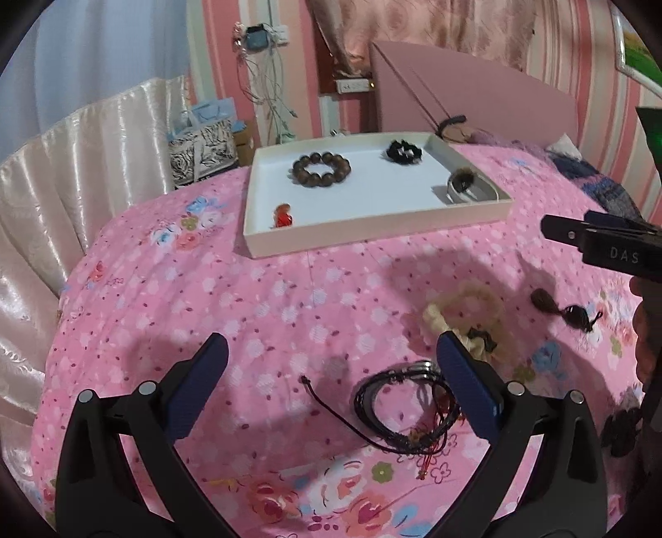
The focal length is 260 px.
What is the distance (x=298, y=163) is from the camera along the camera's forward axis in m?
0.37

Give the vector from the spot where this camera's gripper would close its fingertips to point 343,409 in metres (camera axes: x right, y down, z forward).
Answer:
(0.009, 0.064, 0.023)

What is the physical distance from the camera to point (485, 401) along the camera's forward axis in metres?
0.06

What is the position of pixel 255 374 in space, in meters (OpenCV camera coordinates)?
(-0.056, 0.083, 0.173)

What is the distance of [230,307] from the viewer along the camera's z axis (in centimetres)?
21.8

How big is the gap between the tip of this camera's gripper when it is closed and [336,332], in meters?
0.07

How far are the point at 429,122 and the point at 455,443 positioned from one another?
1247mm

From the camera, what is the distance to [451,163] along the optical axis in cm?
37.6

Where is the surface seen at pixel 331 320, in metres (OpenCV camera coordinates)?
(0.001, 0.046, 0.206)

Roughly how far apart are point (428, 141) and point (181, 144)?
2.134 ft

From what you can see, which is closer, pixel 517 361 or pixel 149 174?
pixel 517 361

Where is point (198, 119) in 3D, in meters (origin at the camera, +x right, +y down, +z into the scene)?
(-0.538, -0.588, 0.818)

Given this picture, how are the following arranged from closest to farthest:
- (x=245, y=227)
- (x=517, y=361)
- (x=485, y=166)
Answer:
(x=517, y=361)
(x=245, y=227)
(x=485, y=166)

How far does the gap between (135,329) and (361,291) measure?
224 millimetres

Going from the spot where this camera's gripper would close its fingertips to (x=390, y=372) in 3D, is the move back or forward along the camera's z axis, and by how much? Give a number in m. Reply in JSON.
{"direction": "forward", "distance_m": 0.034}

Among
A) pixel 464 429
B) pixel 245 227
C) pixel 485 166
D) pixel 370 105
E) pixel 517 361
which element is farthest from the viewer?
pixel 370 105

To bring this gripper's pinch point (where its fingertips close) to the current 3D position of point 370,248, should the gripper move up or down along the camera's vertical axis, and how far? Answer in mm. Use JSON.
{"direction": "up", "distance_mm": 51}

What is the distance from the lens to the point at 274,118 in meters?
0.98

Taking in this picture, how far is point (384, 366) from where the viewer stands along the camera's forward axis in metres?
0.17

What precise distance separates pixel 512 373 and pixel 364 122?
122.8 centimetres

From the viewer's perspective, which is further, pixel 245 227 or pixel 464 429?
pixel 245 227

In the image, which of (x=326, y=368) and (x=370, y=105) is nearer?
(x=326, y=368)

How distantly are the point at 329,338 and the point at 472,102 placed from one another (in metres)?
1.40

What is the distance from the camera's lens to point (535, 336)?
170 millimetres

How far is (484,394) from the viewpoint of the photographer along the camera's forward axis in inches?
2.48

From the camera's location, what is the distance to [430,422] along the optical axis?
5.48 inches

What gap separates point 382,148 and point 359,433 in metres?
0.44
